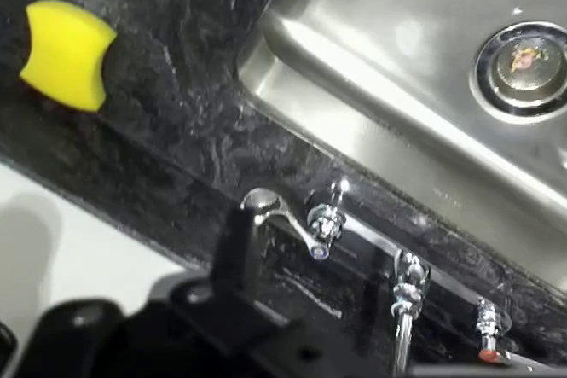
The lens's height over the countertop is 484 mm.
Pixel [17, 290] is 202 mm above the countertop.
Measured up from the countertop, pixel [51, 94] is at 27 mm.
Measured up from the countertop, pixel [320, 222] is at 33 mm.
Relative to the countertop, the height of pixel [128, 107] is 0 mm.
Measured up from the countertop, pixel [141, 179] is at 44 mm.
